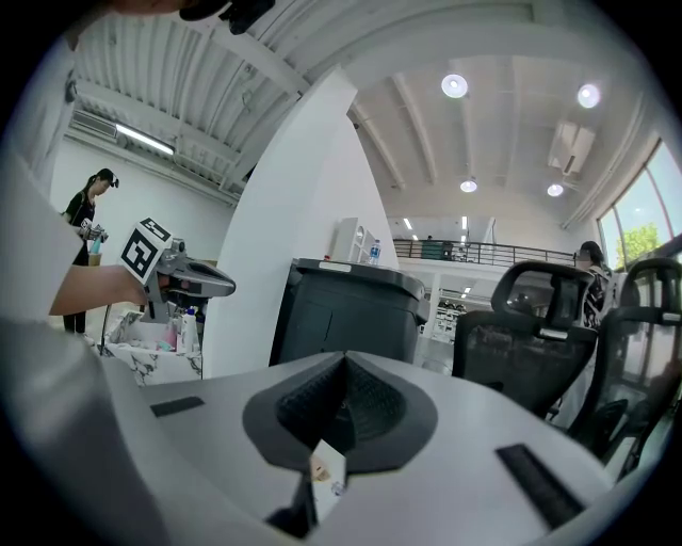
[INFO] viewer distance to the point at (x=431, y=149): 3.95 m.
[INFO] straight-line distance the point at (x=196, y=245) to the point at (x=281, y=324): 3.98 m.
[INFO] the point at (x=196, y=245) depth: 2.96 m.
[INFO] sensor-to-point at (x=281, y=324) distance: 0.70 m.
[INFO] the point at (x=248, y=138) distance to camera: 1.46 m.
